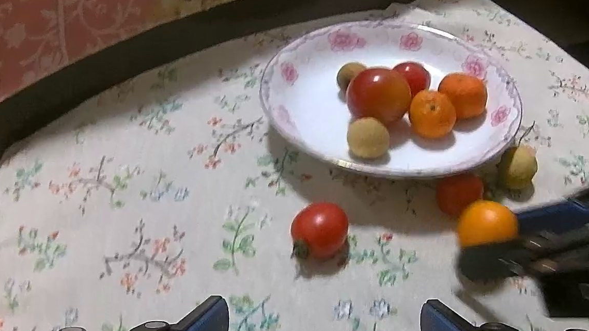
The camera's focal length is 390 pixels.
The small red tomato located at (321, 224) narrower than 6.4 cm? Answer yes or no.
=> Yes.
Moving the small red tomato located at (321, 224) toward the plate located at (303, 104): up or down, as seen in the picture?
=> Up.
